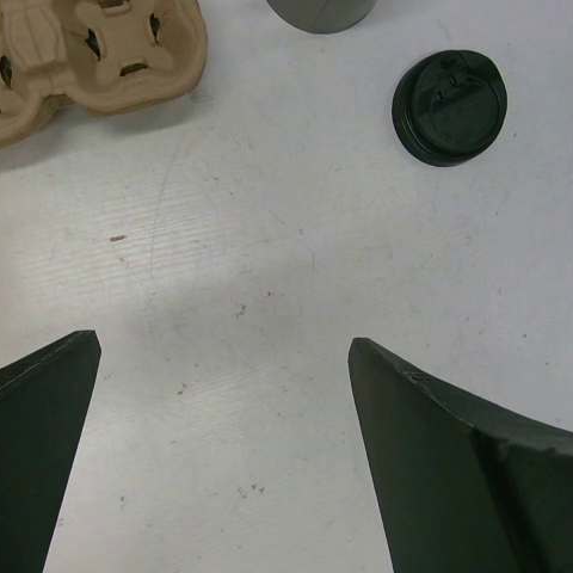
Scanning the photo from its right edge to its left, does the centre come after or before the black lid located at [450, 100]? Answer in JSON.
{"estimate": "after"}

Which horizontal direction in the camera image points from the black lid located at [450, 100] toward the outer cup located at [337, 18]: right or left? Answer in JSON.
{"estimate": "left"}

